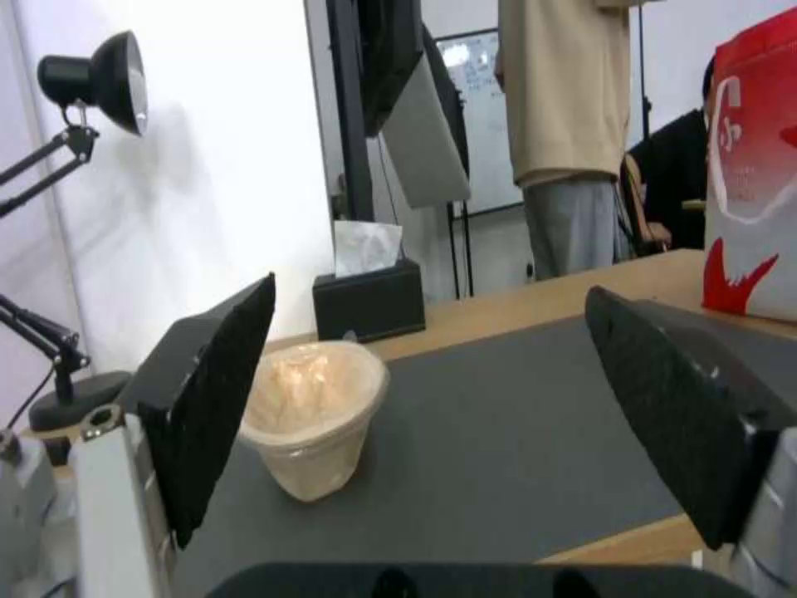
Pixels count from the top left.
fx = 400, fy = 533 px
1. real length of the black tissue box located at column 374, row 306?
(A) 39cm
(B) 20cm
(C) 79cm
(B) 20cm
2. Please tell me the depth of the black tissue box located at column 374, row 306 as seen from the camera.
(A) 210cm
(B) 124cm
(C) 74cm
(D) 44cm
(C) 74cm
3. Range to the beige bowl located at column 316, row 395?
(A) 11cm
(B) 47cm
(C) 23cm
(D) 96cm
(B) 47cm
